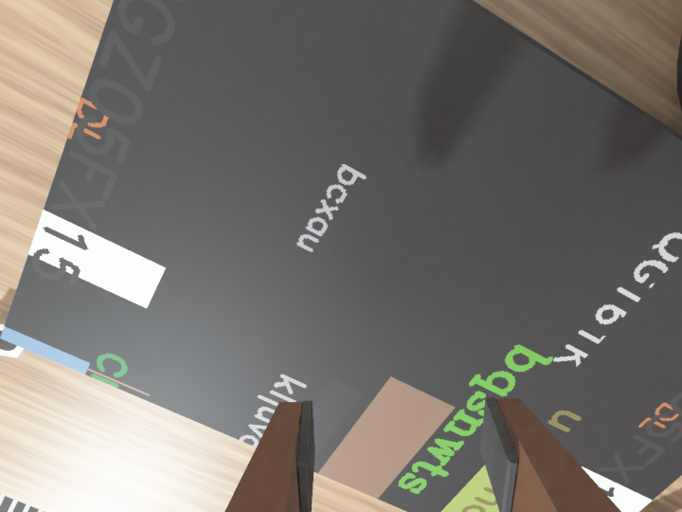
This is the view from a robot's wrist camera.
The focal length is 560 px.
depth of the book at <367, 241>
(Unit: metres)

0.141 m.

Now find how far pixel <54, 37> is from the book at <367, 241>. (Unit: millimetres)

101 mm.

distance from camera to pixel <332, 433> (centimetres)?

17.0 cm.

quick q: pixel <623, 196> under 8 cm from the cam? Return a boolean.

False

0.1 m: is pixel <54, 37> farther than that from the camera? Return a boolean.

True

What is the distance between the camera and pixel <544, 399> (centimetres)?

16.1 cm.

